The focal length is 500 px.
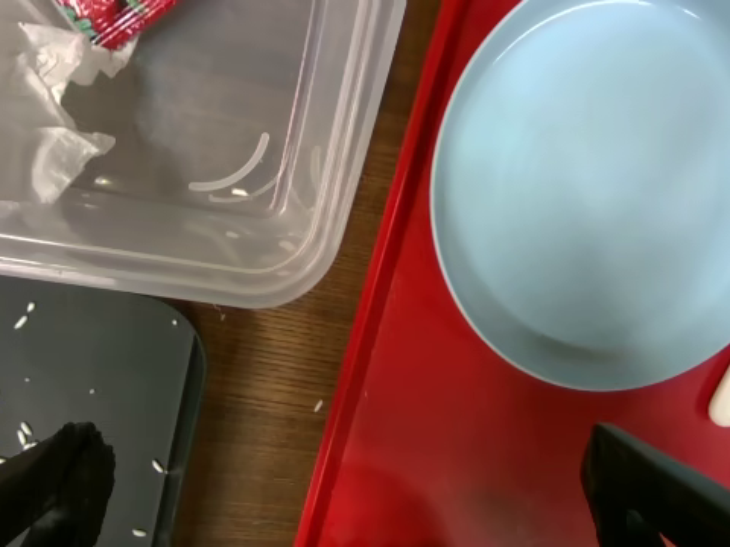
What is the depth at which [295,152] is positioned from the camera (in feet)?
0.673

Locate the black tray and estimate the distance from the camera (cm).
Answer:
[88,350], 20.4 cm

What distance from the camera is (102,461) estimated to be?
3.61 inches

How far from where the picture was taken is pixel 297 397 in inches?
9.00

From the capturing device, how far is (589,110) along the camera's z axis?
22.3cm

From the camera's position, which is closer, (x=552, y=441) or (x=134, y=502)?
(x=134, y=502)

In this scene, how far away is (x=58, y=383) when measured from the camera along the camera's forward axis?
205 millimetres

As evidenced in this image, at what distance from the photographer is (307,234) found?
21.0cm

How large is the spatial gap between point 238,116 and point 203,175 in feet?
0.092

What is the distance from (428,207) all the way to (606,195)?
0.282ft

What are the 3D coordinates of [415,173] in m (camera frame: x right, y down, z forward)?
(0.022, -0.043, 0.217)

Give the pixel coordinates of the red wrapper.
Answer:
(104, 18)

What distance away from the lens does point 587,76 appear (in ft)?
0.722

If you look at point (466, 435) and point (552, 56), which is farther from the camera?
point (466, 435)

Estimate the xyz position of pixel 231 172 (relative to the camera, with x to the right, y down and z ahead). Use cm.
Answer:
(-5.5, -4.2, 20.2)

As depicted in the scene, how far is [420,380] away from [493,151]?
0.111 m

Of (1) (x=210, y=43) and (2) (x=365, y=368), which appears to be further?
(2) (x=365, y=368)

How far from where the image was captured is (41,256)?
0.585 feet

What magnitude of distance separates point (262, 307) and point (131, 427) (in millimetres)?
79
